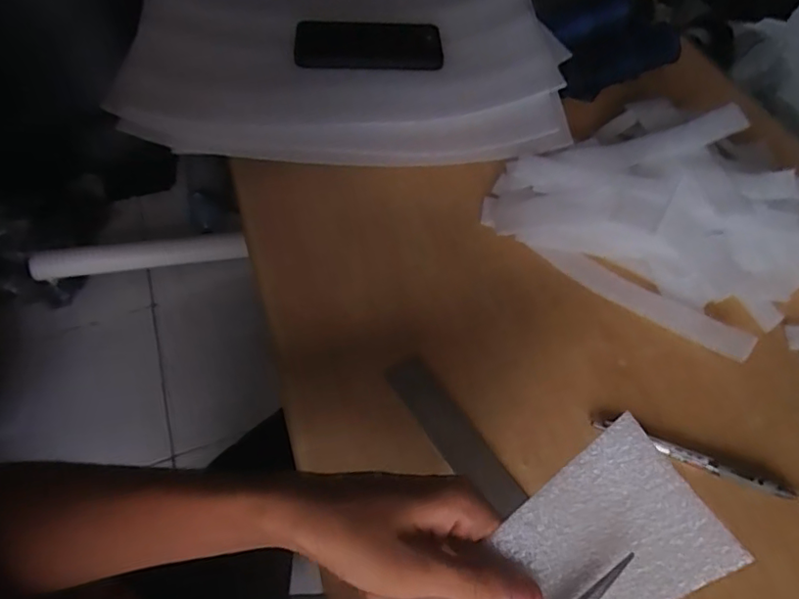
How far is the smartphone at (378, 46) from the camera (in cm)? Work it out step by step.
Opposite edges: (293, 45), (443, 48)
Real size across the view ≈ 15.8 cm
Size in pixels = √((443 - 293)² + (48 - 45)²) = 150 px
Focal length ≈ 570 px
Depth = focal length × real size / size in pixels = 570 × 15.8 / 150 = 60.0 cm
